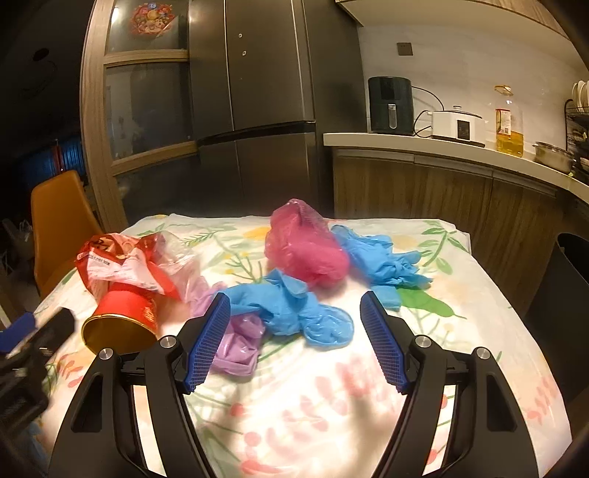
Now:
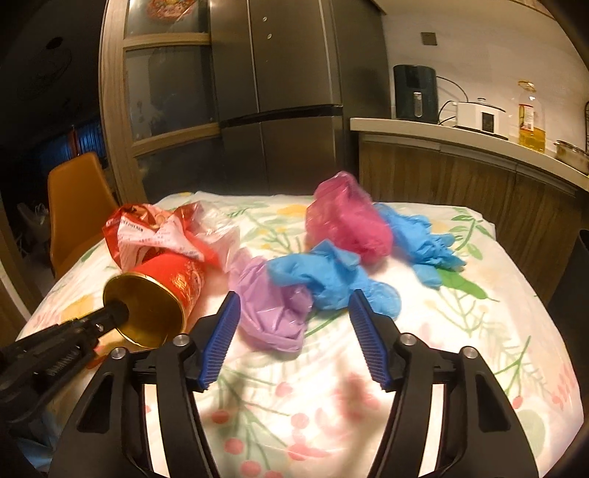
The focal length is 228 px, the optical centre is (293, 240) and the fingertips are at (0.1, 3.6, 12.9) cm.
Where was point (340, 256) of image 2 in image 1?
[288, 285]
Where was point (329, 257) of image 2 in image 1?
[279, 285]
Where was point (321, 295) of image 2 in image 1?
[271, 323]
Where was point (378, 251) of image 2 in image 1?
[332, 276]
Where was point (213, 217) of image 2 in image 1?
[174, 248]
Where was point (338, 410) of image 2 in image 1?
[289, 430]
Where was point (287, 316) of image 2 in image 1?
[239, 343]
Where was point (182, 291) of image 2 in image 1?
[149, 320]
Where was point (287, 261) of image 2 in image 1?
[234, 292]
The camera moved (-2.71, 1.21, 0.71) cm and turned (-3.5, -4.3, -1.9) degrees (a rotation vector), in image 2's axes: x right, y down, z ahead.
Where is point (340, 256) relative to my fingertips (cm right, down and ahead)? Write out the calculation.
In image 1: (288, 285)
Lens distortion: small
With the camera's turn undone = (288, 285) rotated by (3.5, 4.3, 1.9) degrees = (304, 271)
Shift in x = 304 - 340 = -36 px
Pixels from centre = 304 - 293 = 11 px
Depth = (focal length × move right - pixels from centre × move ahead) / shift = (228 × (-2.71) - 11 × 0.71) / (-36) = (-617.88 - 7.81) / (-36) = -625.69 / (-36) = 17.4 cm
Right of the camera = (x - centre x) × depth / focal length = (340 - 293) × 17.4 / 228 = 3.6 cm
Down from the camera = (y - centre y) × depth / focal length = (256 - 240) × 17.4 / 228 = 1.2 cm
From the fingertips = (right, down, depth) - fingertips = (3.6, 1.2, 17.4) - (0.1, 3.6, 12.9) = (3.5, -2.4, 4.5) cm
Between the fingers? no
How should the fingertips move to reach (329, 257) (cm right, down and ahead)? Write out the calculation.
In image 1: (279, 285)
Lens distortion: small
With the camera's turn undone = (279, 285) rotated by (3.5, 4.3, 1.9) degrees = (295, 270)
Shift in x = 295 - 329 = -34 px
Pixels from centre = 295 - 293 = 2 px
Depth = (focal length × move right - pixels from centre × move ahead) / shift = (228 × (-2.71) - 2 × 0.71) / (-34) = (-617.88 - 1.42) / (-34) = -619.3 / (-34) = 18.2 cm
Right of the camera = (x - centre x) × depth / focal length = (329 - 293) × 18.2 / 228 = 2.9 cm
Down from the camera = (y - centre y) × depth / focal length = (257 - 240) × 18.2 / 228 = 1.4 cm
From the fingertips = (right, down, depth) - fingertips = (2.9, 1.4, 18.2) - (0.1, 3.6, 12.9) = (2.8, -2.2, 5.3) cm
Between the fingers? no
